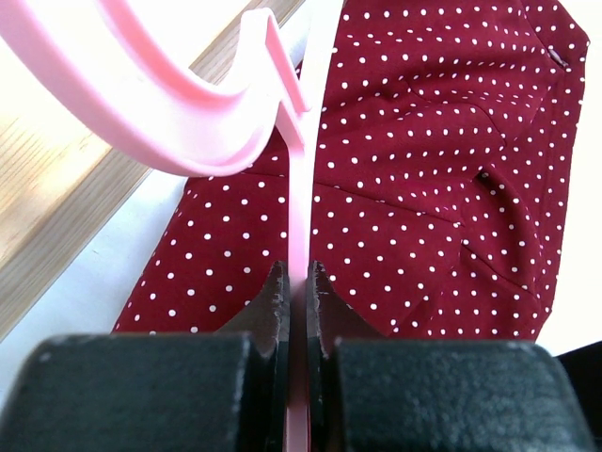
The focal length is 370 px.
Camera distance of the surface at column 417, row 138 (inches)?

Looks like 8.6 inches.

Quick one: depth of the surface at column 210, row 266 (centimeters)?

The camera is 18.7 centimeters from the surface at column 210, row 266.

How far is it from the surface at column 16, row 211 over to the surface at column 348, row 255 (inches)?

My estimate is 6.5 inches.

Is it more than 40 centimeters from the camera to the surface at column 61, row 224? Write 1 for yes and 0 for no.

0

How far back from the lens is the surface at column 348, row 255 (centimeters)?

Roughly 20.8 centimeters from the viewpoint.

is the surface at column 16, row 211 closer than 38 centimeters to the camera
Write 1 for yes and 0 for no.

1

